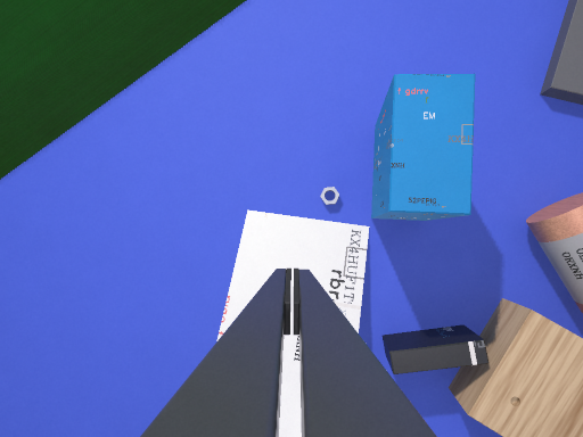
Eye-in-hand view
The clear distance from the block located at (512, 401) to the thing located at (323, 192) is 14.0 cm.
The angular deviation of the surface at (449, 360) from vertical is 90 deg.
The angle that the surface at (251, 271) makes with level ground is 20 deg.
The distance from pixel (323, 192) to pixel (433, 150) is 10.5 cm.
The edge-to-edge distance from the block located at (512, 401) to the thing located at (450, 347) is 0.4 cm.
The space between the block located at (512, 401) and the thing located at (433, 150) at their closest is 7.8 cm.
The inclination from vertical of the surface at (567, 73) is 90 deg.
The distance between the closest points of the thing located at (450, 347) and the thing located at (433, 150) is 8.0 cm.
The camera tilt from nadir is 7 deg.
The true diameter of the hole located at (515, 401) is 0.6 cm.
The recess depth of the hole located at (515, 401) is 0.3 cm.
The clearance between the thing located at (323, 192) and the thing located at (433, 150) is 2.5 cm.
